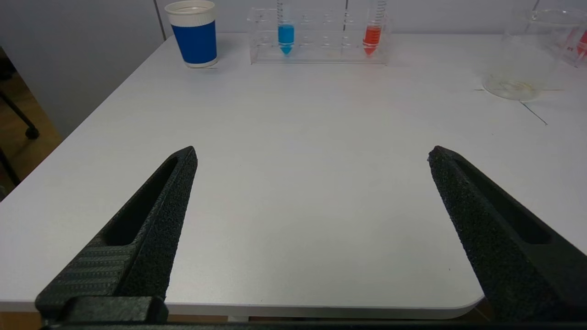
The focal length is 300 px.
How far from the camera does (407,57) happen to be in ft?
1.80

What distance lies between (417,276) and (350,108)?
0.810ft

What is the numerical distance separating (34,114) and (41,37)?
1.35 meters

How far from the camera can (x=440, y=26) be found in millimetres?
652

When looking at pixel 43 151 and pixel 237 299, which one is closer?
pixel 237 299

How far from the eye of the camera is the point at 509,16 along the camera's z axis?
2.087 ft

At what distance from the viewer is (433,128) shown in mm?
372

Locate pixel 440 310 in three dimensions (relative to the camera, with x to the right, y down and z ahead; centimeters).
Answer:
(10.6, 10.4, 20.7)

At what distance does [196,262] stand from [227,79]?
32.8cm

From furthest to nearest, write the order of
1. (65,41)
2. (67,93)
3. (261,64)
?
(67,93)
(65,41)
(261,64)

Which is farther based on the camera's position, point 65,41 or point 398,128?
point 65,41

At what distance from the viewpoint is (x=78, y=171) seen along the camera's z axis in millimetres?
316

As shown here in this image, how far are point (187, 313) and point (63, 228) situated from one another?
145 mm

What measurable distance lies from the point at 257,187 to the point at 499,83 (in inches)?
15.94

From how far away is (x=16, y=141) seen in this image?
5.096 feet

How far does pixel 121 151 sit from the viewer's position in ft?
1.12

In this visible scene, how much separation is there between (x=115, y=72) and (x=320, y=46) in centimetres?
56.2

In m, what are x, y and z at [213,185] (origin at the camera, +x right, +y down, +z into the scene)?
(-0.078, 0.023, 0.298)

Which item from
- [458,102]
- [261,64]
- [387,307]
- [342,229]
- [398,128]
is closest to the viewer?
[387,307]

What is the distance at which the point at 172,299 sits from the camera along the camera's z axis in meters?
0.21

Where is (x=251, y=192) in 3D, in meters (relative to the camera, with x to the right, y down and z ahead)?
(-0.038, 0.029, 0.291)

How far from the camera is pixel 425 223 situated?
0.26 metres

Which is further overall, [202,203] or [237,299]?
[202,203]
